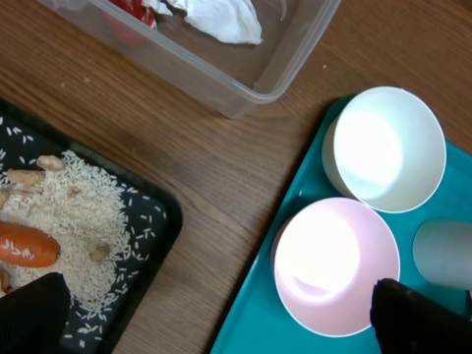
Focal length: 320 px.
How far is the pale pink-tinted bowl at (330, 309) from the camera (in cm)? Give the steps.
Actual size ≈ 12.1 cm
Edge pixels: (298, 321), (367, 207)
Size in pixels = √((367 − 298)² + (321 − 207)²) = 133 px
Distance = focal length × actual size / size in pixels = 320 × 12.1 / 133 = 29.1 cm
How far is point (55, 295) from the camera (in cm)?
8.8
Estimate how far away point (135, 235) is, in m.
0.291
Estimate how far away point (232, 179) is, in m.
0.318
